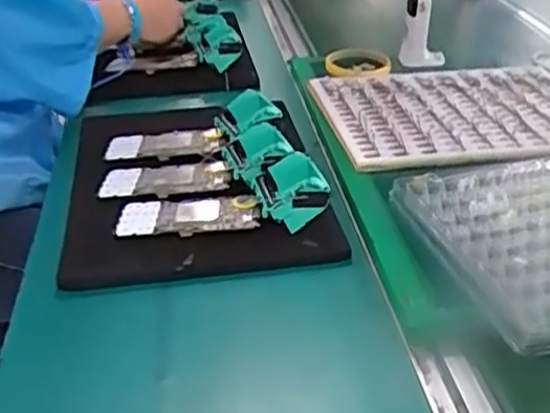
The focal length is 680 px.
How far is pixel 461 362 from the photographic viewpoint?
1.606 feet

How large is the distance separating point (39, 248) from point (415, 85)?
55.2cm

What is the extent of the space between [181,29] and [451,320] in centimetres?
83.9

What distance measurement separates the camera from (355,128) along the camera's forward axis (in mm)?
807

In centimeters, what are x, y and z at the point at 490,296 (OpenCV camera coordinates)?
(16.3, 6.8, 51.5)

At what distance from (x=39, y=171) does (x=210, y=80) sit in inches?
11.55

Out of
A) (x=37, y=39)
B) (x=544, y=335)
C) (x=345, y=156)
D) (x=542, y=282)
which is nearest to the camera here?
(x=544, y=335)

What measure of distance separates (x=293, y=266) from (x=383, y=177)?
0.164 m

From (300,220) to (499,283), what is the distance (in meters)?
0.189

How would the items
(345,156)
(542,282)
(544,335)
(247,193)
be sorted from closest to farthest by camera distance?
(544,335)
(542,282)
(247,193)
(345,156)

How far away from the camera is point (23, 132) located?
0.974 metres

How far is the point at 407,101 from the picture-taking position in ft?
2.913

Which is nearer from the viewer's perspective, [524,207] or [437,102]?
[524,207]

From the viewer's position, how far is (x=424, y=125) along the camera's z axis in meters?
0.815

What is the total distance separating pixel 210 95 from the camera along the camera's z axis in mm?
997

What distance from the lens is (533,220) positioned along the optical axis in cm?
60.9

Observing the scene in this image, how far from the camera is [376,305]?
59.5cm

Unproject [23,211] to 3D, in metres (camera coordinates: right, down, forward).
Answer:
(-0.350, 0.007, 0.950)

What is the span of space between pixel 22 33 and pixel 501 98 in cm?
59.3

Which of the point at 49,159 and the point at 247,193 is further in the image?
the point at 49,159

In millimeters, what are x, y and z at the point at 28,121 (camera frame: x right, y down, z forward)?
(-342, -117, 959)

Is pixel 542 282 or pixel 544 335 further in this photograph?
pixel 542 282

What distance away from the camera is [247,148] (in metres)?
0.770
